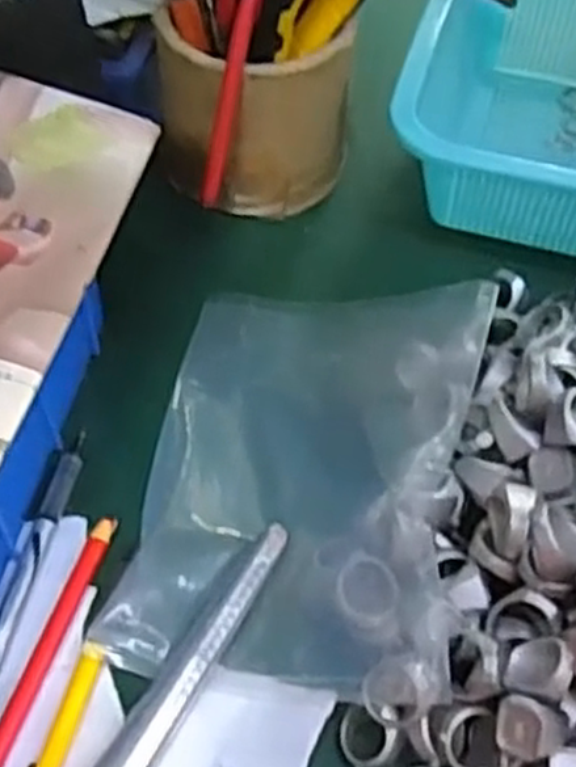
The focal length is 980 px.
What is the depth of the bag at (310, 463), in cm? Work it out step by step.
Edge pixels: (342, 302), (342, 699)
Physical size: about 16.7 cm
Size in the image = 699 - 302 = 397 px
Distance from the camera = focal length * physical size / size in the image = 980 * 16.7 / 397 = 41.2 cm
